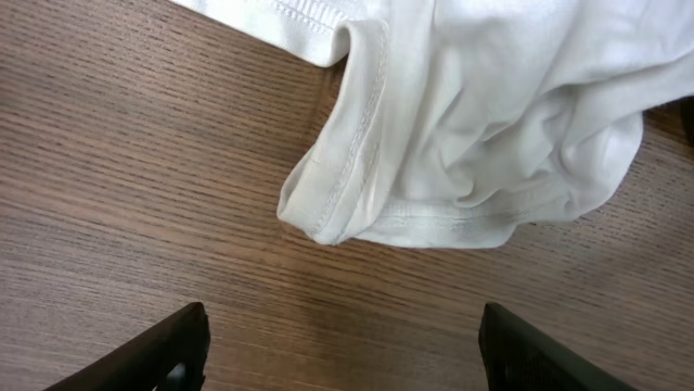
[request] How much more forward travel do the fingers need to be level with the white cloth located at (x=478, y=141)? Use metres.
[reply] 0.064 metres
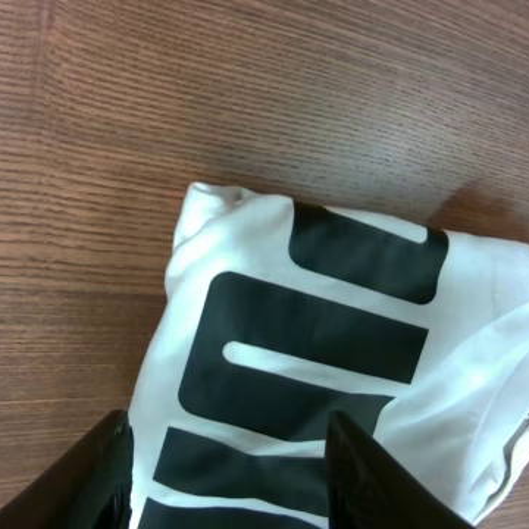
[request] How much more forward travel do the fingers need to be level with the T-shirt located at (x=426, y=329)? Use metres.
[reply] 0.078 metres
